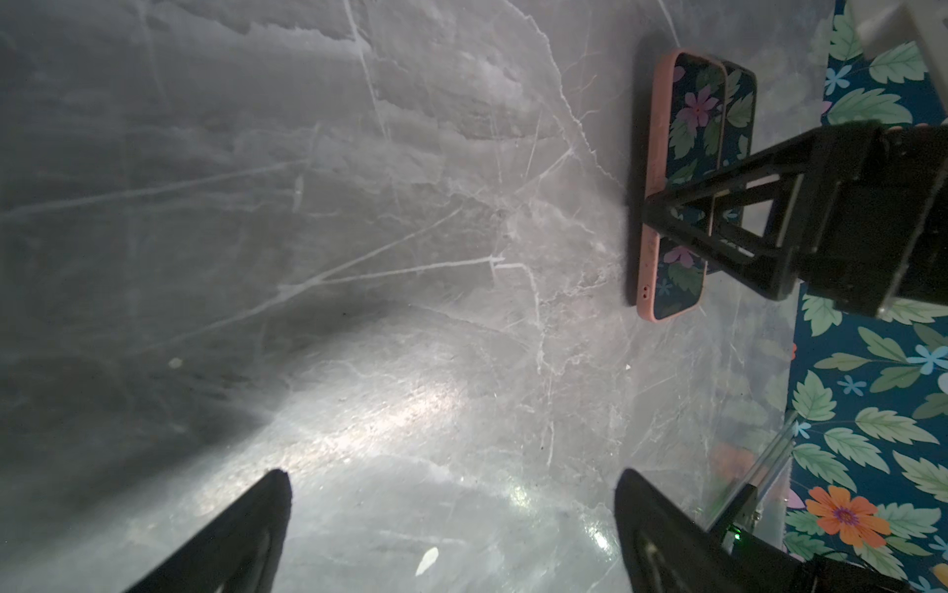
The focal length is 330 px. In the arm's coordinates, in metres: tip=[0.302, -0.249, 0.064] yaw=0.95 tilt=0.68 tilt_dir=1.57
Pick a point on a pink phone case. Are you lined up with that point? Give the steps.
Pink phone case: pixel (663, 81)
Spot straight below the gripper: (381, 421)
Gap right in the image ≈ 0.159 m
Gap up in the image ≈ 0.158 m
Image right, in the arm's axes = (cos(yaw), sin(yaw)) = (cos(0.95), sin(0.95)) = (0.582, 0.813)
Image up, in the arm's axes = (-sin(yaw), cos(yaw)) = (-0.813, 0.582)
Move = gap right × image right + gap up × image up = 0.159 × (0.582, 0.813) + 0.158 × (-0.813, 0.582) = (-0.036, 0.221) m
New position = tip + move = (0.302, -0.249) + (-0.036, 0.221) = (0.266, -0.028) m
Length of the move = √((-0.036)² + 0.221²) = 0.224 m
Lined up (within 0.02 m)? 0.224 ≥ 0.02, so no
